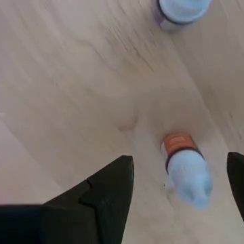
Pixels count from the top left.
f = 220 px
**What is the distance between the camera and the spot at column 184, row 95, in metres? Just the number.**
0.114

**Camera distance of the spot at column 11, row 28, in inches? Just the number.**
4.3

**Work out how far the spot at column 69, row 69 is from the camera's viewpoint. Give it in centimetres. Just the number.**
11.4

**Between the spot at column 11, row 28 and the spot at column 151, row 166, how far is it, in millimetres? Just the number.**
98

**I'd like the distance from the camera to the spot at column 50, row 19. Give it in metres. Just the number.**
0.108

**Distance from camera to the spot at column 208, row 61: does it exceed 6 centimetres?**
Yes.

